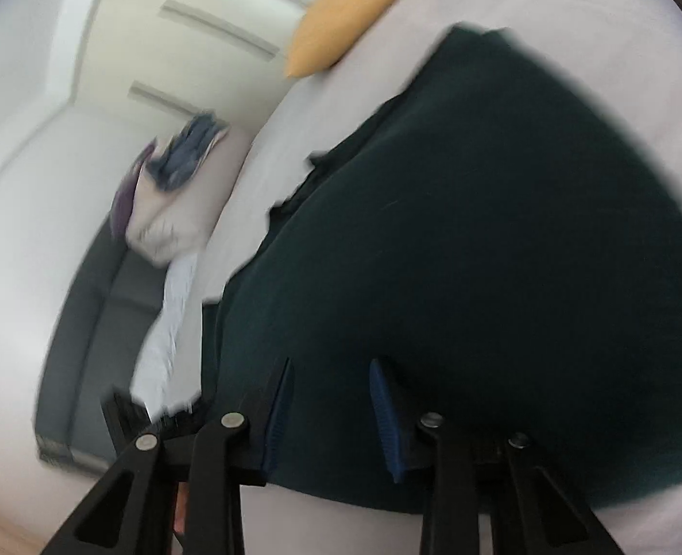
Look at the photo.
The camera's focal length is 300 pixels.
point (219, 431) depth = 3 in
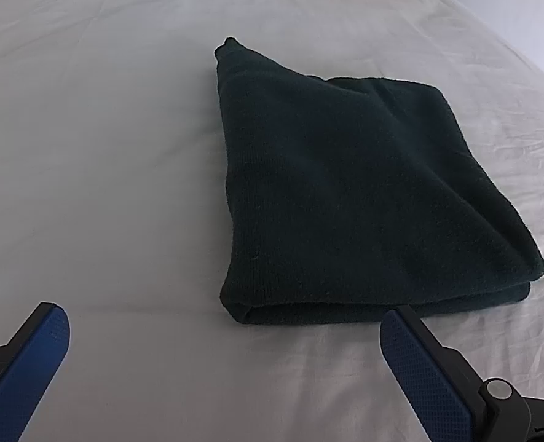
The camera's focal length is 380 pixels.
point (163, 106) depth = 15 in
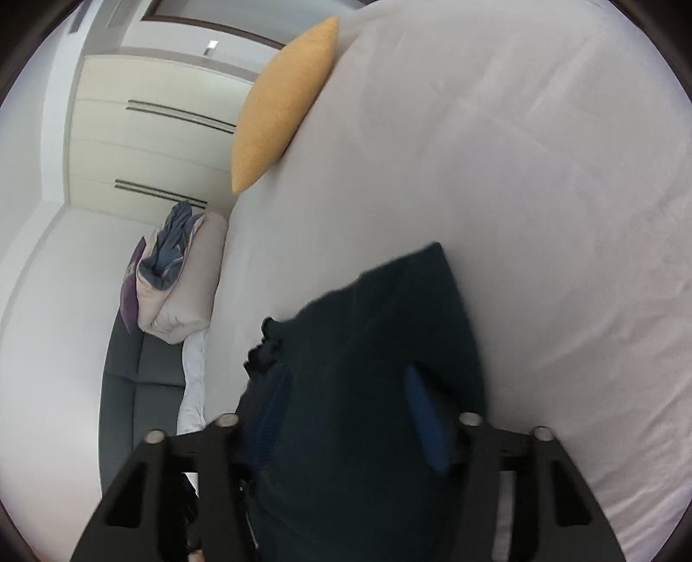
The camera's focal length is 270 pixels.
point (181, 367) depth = 55 in
